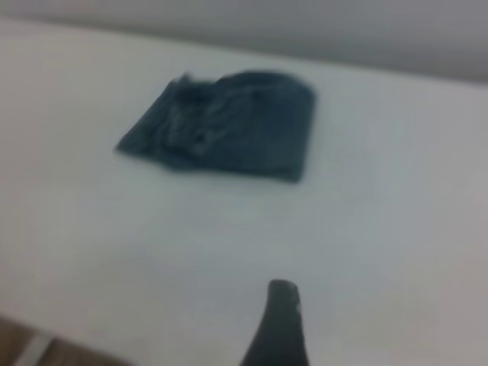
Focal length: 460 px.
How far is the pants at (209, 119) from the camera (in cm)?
73.6
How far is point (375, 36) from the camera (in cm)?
79.7
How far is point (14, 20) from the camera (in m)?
1.025
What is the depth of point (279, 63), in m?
0.836
